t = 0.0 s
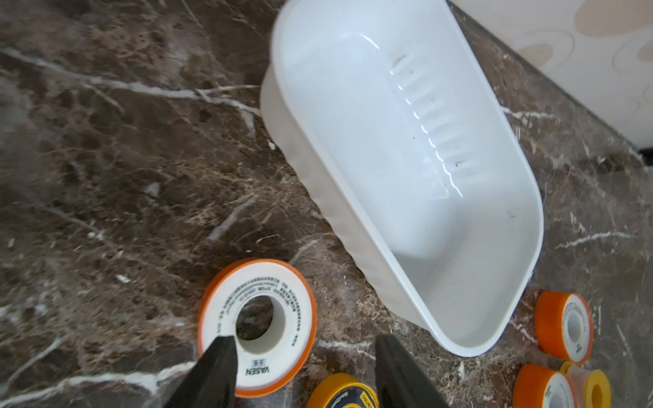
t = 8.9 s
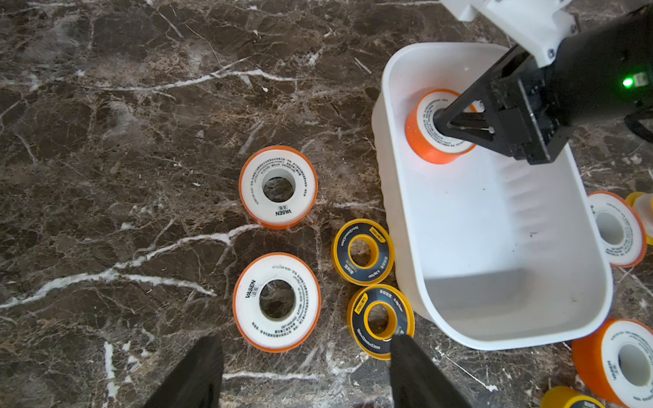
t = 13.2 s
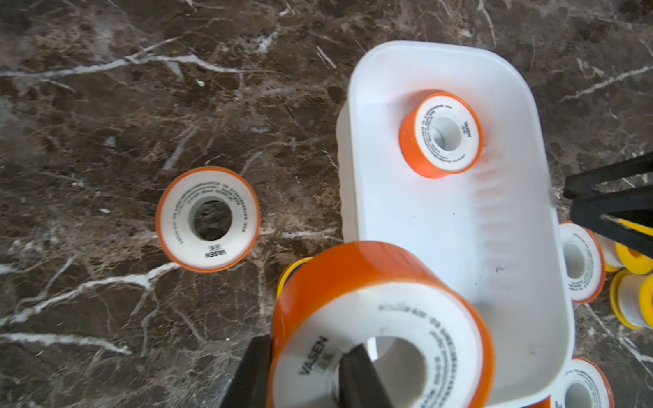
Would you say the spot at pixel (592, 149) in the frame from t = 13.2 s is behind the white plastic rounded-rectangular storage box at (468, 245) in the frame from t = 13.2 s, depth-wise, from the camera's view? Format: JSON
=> {"answer": true}
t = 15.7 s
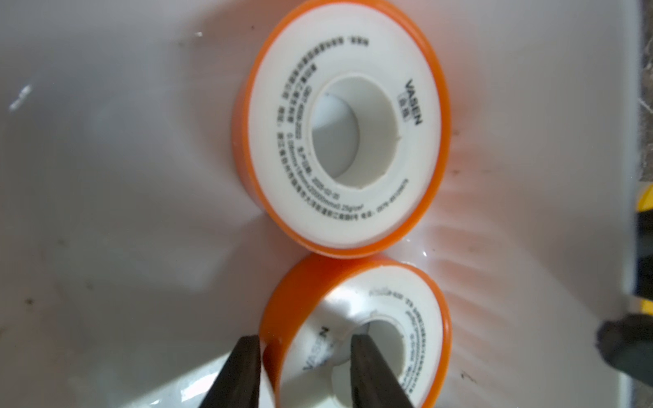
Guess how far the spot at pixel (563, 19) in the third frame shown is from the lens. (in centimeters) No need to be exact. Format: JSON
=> {"answer_cm": 36}
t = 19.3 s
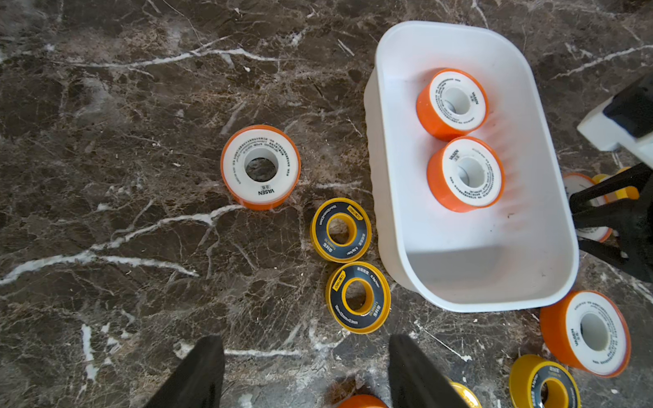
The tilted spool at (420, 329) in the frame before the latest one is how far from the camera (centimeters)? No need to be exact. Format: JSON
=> {"answer_cm": 11}
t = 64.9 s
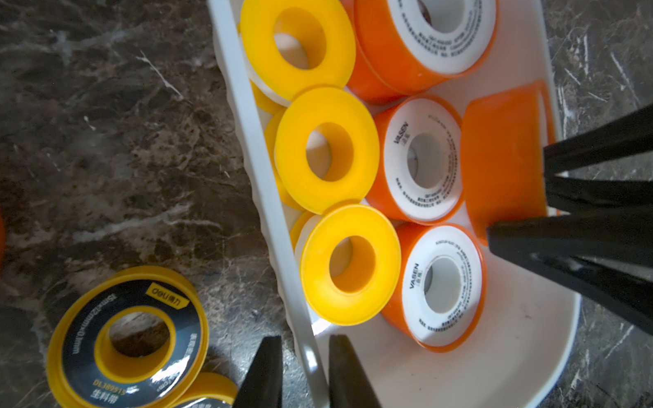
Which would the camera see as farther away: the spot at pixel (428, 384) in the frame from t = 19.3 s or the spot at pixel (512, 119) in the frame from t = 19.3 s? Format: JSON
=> {"answer": "spot at pixel (512, 119) in the frame from t = 19.3 s"}
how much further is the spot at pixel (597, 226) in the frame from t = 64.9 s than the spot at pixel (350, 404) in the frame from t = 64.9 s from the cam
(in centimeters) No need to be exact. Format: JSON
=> {"answer_cm": 3}
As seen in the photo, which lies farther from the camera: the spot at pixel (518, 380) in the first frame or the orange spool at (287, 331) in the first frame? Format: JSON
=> {"answer": "spot at pixel (518, 380) in the first frame"}
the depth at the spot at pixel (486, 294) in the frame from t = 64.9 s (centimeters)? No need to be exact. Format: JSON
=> {"answer_cm": 19}
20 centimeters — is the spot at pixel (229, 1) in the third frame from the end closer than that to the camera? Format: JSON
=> {"answer": true}
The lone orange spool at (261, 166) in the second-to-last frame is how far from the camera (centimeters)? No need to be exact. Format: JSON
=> {"answer_cm": 27}
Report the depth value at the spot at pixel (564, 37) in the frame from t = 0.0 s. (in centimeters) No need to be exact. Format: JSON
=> {"answer_cm": 40}
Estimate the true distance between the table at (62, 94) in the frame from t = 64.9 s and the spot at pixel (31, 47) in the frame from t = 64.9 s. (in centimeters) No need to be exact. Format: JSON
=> {"answer_cm": 2}
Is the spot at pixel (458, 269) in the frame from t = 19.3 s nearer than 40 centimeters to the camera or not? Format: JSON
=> {"answer": true}
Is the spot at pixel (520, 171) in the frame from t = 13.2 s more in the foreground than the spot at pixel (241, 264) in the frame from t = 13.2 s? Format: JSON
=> {"answer": false}
